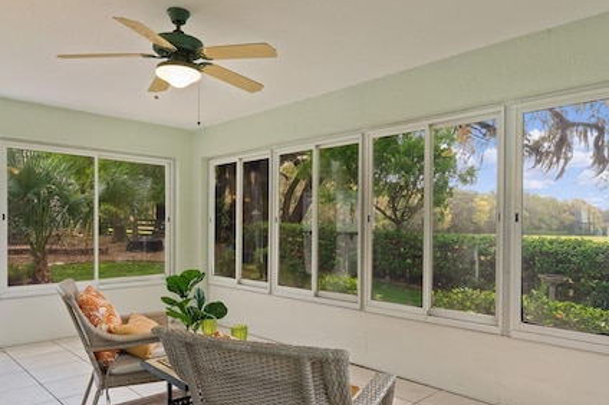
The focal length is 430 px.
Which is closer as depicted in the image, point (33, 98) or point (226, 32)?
point (226, 32)

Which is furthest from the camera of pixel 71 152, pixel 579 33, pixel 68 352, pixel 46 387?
pixel 71 152

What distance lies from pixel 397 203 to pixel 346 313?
1176mm

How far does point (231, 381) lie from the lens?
4.97 ft

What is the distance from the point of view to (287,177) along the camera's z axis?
493 cm

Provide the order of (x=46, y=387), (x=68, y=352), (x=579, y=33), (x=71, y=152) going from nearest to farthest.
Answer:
(x=579, y=33)
(x=46, y=387)
(x=68, y=352)
(x=71, y=152)

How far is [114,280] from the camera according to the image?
217 inches

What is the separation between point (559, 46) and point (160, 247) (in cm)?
507

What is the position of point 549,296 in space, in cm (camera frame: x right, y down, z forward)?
(169, 65, 284)

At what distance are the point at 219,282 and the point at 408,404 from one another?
11.0ft

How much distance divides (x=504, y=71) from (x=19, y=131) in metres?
4.77

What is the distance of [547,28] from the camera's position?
2857 mm

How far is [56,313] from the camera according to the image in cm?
501

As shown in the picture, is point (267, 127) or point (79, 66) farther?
point (267, 127)

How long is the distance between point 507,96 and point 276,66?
71.7 inches

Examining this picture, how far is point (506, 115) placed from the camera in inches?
123

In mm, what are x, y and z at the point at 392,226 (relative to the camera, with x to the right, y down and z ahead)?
(795, 219, 3816)

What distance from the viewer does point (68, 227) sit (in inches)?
205

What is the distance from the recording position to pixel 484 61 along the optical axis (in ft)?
10.5

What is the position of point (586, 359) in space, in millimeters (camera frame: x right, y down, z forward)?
(1803, 1005, 2589)

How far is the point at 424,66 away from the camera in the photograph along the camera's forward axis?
11.8 feet

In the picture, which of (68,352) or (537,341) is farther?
(68,352)

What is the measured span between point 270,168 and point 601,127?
3326mm
